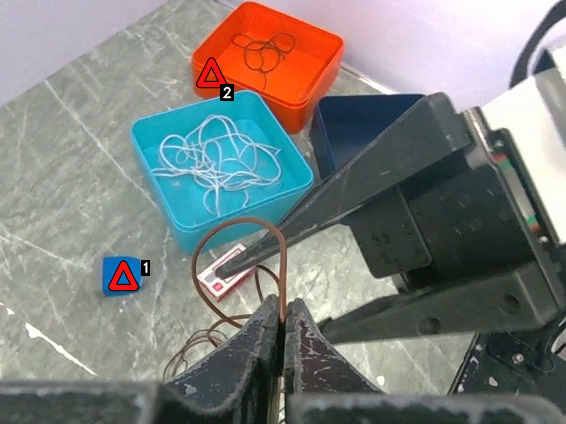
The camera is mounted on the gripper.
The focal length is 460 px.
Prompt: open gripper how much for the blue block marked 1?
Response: 4.6cm

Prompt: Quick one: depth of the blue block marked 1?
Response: 52.0cm

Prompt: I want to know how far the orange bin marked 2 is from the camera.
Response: 65.4cm

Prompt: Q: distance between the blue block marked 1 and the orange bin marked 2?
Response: 32.1cm

